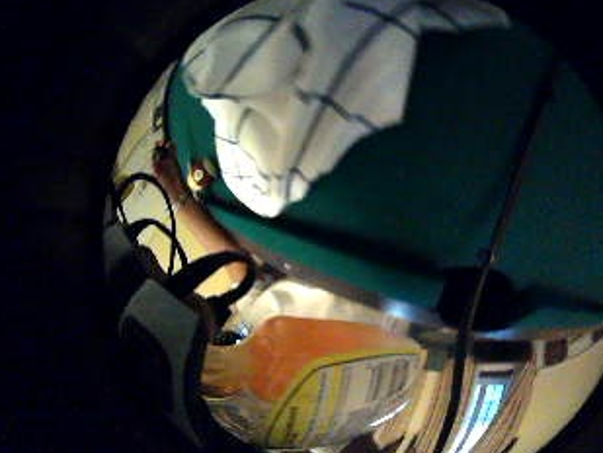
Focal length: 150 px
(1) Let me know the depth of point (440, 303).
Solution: 10.6 centimetres.
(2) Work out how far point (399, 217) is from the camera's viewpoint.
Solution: 11.8 centimetres.
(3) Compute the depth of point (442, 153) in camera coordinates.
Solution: 5.6 centimetres.
